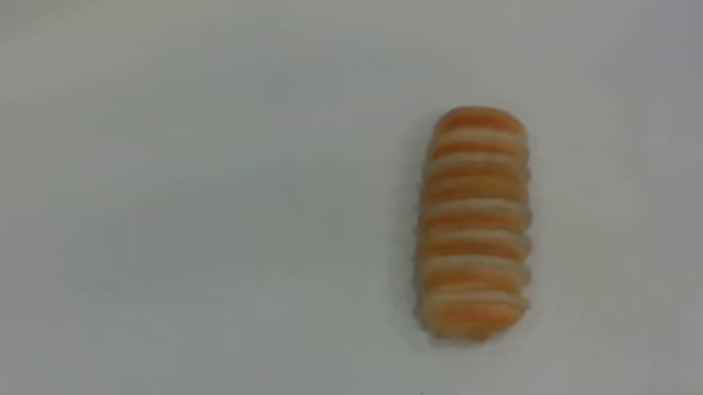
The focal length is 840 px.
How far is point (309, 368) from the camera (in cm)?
50.7
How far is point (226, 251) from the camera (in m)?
0.541
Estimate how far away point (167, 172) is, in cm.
56.5
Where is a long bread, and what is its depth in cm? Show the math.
Location: (473, 225)
Edges: (418, 221), (528, 226)
Span in pixels = sqrt((528 - 418)^2 + (226 - 221)^2) = 110 px
Actual span ≈ 6.3 cm
Distance = focal length * actual span / span in pixels = 840 * 6.3 / 110 = 48.1 cm
